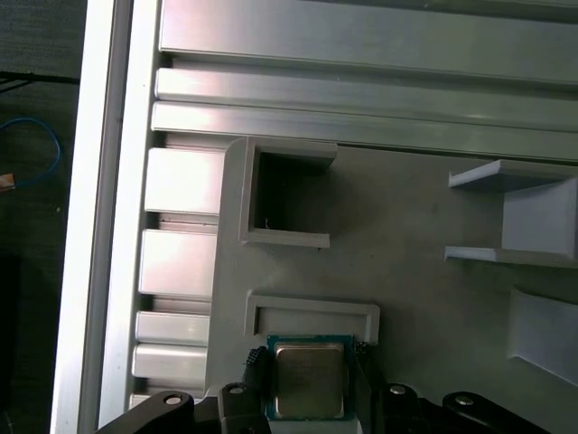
* **range the cpu seen at <309, 381> to the grey parts fixture seen at <415, 299>:** 6 cm
* **farther from camera (the cpu seen at <309, 381> vs the grey parts fixture seen at <415, 299>):** the grey parts fixture
* **pixel <525, 175> z distance from camera:** 14 cm
* **pixel <51, 31> z distance from camera:** 104 cm
